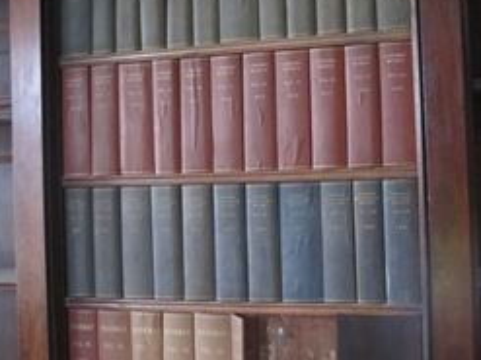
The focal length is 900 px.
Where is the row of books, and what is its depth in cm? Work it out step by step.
Pixel: (244, 242)
Edges: (69, 242), (415, 242)
Span in the image = 415 - 69 = 346 px
Real span ≈ 65.8 cm
Depth = focal length × real span / span in the image = 900 × 65.8 / 346 = 171.2 cm
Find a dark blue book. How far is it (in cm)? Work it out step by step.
Pixel: (402, 242)
Edges: (400, 180), (407, 304)
Span in the image = √((407 - 400)² + (304 - 180)²) = 124 px
Real span ≈ 22.8 cm
Depth = focal length × real span / span in the image = 900 × 22.8 / 124 = 165.5 cm
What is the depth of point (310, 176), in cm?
167.3
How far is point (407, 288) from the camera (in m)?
1.63
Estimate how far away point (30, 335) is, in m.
1.77
